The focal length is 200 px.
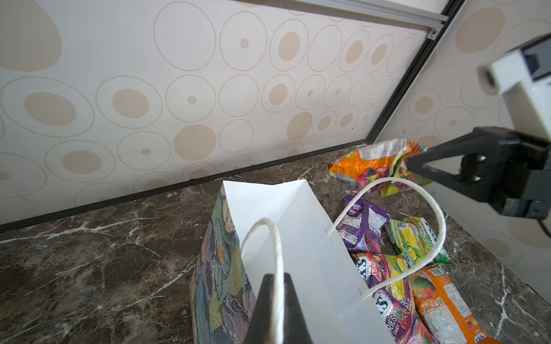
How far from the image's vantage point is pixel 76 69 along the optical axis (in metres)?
0.312

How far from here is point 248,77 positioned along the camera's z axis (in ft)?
1.523

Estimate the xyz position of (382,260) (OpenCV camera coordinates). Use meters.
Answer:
(0.240, 0.187, 0.446)

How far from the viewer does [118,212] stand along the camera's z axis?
449 millimetres

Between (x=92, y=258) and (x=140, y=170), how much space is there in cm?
19.0

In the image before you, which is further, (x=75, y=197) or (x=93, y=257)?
(x=75, y=197)

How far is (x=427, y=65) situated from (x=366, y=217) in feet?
1.925

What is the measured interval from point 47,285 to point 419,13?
101.1cm

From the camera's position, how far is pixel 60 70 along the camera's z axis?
0.304 metres

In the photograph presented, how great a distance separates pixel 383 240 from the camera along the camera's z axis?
553 mm

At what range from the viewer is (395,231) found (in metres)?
0.545

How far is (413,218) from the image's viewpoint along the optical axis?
0.575 metres

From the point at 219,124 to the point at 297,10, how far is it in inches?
11.64

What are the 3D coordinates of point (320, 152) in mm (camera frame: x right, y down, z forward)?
(179, -73, 782)

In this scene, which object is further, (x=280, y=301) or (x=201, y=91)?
(x=201, y=91)

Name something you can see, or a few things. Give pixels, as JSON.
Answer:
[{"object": "upright bag", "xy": [302, 239]}]

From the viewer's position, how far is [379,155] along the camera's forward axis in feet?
0.826
